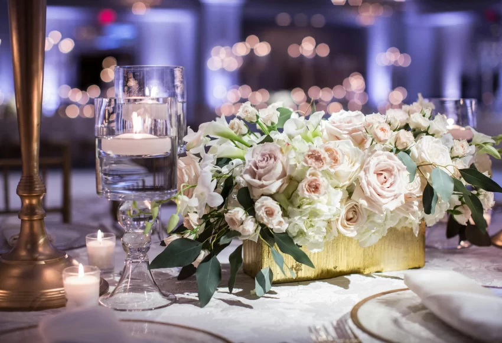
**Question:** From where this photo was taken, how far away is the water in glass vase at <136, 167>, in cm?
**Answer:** 112.3 cm.

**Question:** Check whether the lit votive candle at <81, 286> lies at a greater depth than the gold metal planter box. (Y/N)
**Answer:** N.

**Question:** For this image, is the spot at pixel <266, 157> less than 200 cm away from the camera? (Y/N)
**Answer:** Y.

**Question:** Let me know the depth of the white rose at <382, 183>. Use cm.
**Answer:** 119.9 cm.

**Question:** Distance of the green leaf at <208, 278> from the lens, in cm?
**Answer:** 115.5 cm.

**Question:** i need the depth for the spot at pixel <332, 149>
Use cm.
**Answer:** 118.4 cm.

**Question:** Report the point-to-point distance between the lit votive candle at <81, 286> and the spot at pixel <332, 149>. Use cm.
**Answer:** 38.2 cm.

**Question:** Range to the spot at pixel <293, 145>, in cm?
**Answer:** 120.3 cm.

